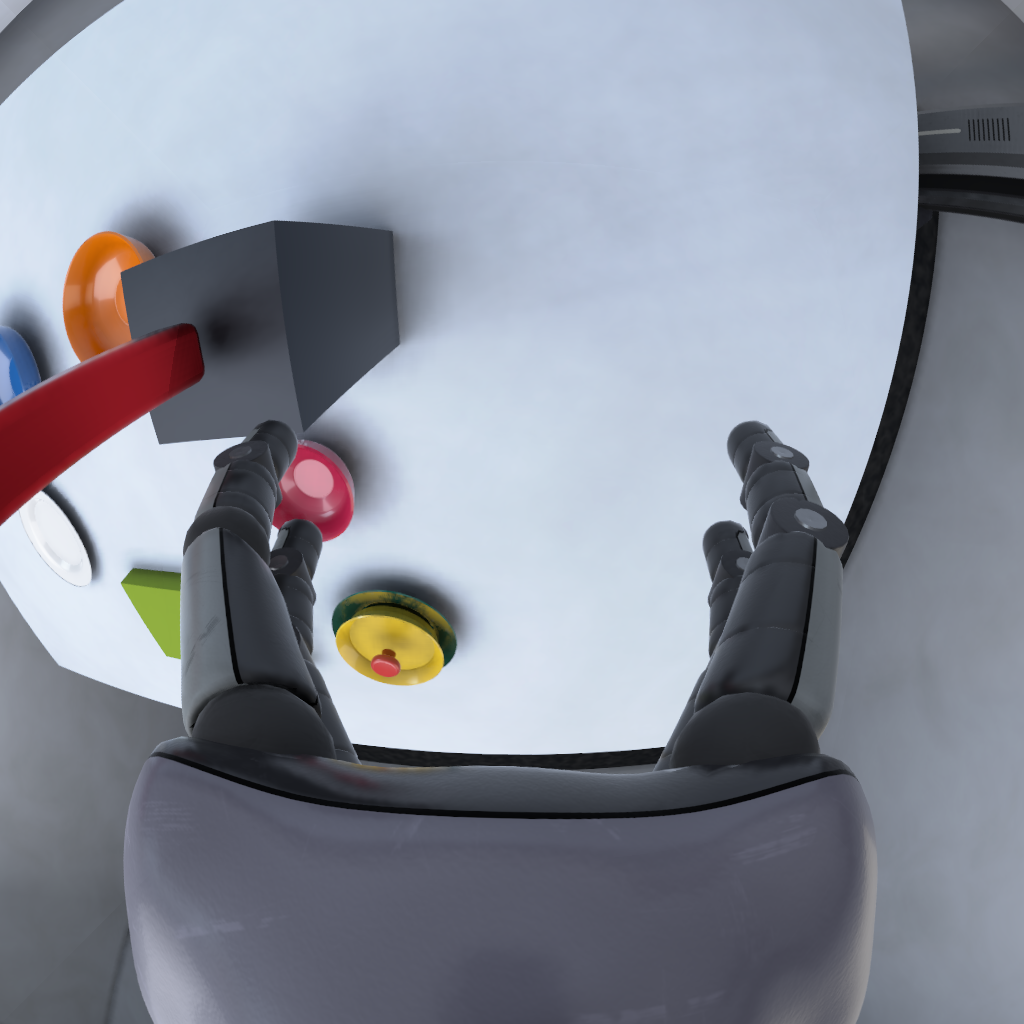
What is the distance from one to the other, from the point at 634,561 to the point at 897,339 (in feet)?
1.181

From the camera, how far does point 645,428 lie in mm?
361

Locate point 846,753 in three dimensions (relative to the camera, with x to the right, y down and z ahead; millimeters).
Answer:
(1304, 941, 1216)

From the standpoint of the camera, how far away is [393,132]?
0.232 metres

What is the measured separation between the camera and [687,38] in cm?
17.8

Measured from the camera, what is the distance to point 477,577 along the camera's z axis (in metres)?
0.451

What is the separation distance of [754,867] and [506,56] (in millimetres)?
393

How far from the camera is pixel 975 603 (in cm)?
74.8

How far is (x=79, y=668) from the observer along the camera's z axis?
0.664m

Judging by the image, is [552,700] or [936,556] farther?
[936,556]

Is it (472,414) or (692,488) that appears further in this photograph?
(692,488)

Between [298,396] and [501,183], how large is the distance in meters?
0.221

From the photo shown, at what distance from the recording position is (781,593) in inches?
2.23

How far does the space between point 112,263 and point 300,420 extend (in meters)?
0.347

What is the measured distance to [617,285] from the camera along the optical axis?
29.8 centimetres

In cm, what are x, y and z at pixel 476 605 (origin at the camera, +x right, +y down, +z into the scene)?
(-3.8, 10.1, 47.3)

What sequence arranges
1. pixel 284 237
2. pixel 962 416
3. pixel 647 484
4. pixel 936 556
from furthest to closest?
1. pixel 936 556
2. pixel 962 416
3. pixel 647 484
4. pixel 284 237

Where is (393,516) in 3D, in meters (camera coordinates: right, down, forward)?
(-0.112, 0.004, 0.412)

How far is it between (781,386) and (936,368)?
1244mm

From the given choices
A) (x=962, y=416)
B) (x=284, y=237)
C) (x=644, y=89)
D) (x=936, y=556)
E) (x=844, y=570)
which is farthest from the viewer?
(x=844, y=570)

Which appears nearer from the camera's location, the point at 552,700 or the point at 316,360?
the point at 316,360

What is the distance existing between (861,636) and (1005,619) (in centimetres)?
66.6

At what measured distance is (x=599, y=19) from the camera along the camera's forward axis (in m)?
0.176
